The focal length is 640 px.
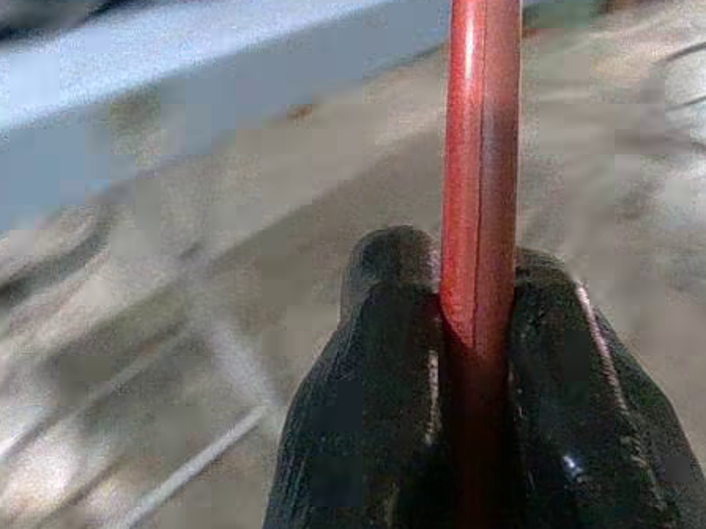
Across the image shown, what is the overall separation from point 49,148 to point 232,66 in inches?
3.90

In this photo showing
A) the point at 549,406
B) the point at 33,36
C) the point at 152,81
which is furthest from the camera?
the point at 33,36

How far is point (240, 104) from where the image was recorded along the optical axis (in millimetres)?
349

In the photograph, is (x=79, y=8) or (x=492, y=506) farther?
(x=79, y=8)

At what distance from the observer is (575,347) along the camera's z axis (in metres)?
0.06

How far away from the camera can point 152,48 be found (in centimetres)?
34.9

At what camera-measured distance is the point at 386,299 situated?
7.2 cm

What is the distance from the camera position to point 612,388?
0.06 m

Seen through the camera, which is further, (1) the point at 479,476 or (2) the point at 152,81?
(2) the point at 152,81

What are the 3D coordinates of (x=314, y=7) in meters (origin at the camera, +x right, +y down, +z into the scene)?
(-0.024, -0.161, 0.397)

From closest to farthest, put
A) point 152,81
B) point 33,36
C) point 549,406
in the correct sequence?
point 549,406 → point 152,81 → point 33,36

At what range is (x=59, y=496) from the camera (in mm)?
1001

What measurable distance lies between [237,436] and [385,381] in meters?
0.85

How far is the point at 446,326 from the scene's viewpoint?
73mm

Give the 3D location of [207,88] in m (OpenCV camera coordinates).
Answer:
(-0.074, -0.090, 0.332)

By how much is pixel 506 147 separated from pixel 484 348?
0.078 ft

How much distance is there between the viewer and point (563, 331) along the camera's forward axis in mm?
65

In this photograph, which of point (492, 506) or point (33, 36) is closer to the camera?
point (492, 506)

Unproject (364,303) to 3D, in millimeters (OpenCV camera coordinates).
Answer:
(1, 4, 73)

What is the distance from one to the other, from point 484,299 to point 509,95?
0.03m

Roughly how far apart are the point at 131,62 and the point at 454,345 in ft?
1.01

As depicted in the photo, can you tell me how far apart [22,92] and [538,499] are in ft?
1.04

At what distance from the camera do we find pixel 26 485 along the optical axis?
1.02m
